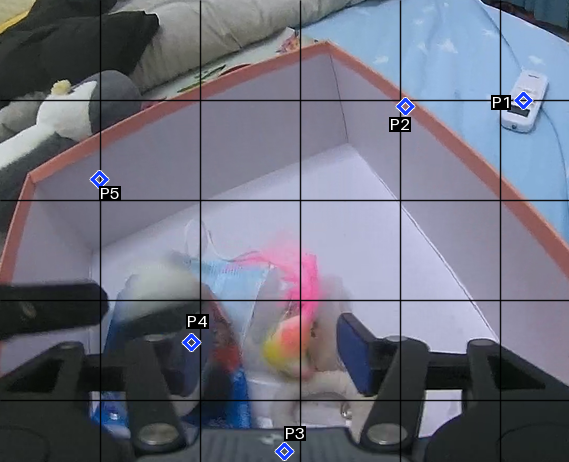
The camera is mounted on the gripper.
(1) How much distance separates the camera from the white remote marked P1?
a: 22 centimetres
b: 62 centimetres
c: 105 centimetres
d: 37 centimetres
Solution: d
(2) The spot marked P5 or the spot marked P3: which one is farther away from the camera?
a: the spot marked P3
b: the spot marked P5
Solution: b
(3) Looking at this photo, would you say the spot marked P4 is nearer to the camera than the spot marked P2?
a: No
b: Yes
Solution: b
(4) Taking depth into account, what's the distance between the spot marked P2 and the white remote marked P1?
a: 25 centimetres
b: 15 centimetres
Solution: a
